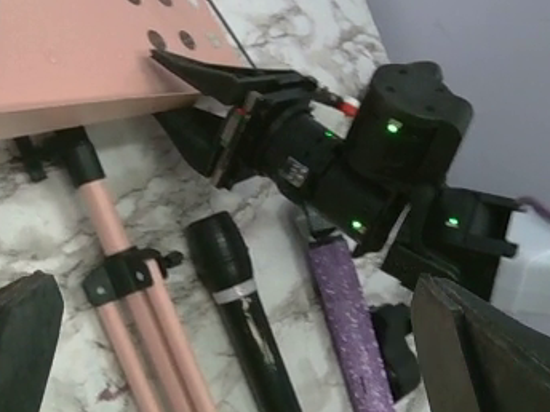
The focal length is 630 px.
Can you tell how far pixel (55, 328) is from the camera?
I'd estimate 149 mm.
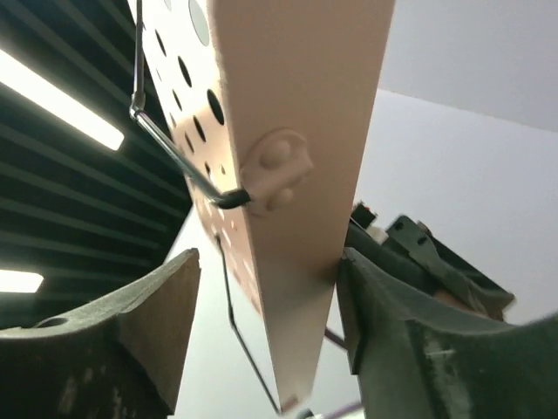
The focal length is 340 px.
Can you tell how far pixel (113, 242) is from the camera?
I'd estimate 2087 mm.
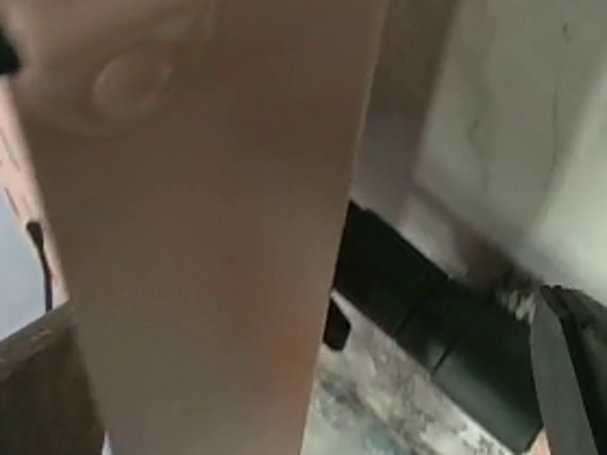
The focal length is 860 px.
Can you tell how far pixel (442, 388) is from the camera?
I'd estimate 204 mm.
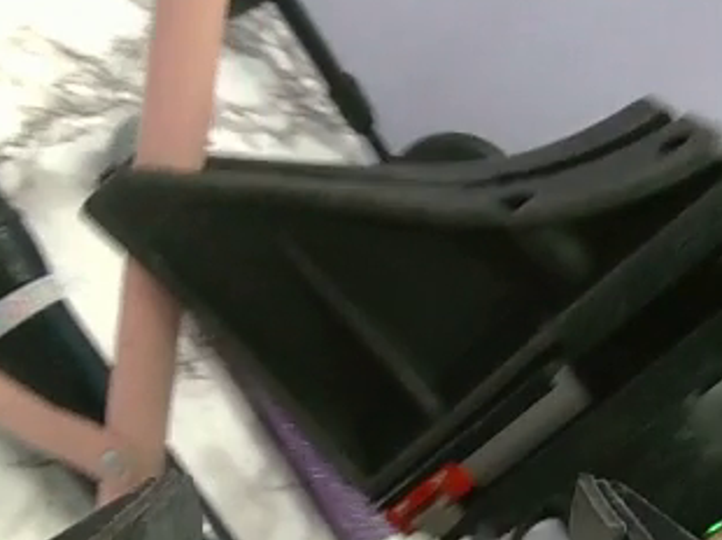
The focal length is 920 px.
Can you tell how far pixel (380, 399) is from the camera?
I'd estimate 187 mm.
